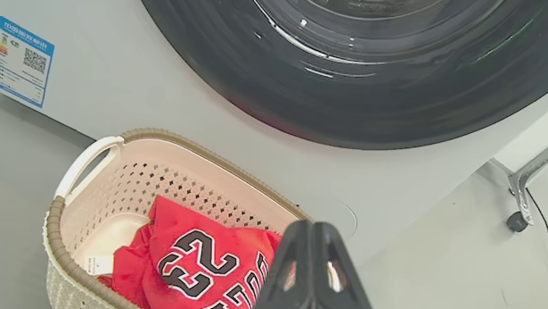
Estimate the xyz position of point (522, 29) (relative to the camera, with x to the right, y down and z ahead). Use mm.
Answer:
(230, -114, 396)

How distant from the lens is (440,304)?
0.80m

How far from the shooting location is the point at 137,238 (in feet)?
1.78

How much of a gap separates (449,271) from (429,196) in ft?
1.32

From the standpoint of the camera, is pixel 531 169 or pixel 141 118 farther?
pixel 531 169

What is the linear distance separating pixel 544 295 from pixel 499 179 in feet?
1.38

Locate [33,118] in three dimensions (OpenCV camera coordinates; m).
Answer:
(-0.321, -0.046, 0.616)

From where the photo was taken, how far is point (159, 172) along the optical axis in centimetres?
54.2

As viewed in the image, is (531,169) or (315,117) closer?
(315,117)

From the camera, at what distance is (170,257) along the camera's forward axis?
45.6 cm

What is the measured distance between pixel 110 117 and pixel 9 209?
157 millimetres

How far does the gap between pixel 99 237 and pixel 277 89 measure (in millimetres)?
274

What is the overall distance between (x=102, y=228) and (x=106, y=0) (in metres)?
0.26

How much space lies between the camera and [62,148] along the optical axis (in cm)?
60.6

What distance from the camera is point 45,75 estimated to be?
1.813 ft

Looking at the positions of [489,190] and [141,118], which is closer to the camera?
[141,118]

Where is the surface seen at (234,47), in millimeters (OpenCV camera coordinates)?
(-37, -104, 452)

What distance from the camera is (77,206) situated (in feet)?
1.43

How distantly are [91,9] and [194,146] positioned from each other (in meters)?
0.18

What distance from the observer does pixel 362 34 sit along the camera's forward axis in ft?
1.58

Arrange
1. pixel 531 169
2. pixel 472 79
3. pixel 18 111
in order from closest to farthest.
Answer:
pixel 472 79 → pixel 18 111 → pixel 531 169

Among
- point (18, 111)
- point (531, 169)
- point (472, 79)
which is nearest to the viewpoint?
point (472, 79)

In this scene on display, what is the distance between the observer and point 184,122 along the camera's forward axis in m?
0.56
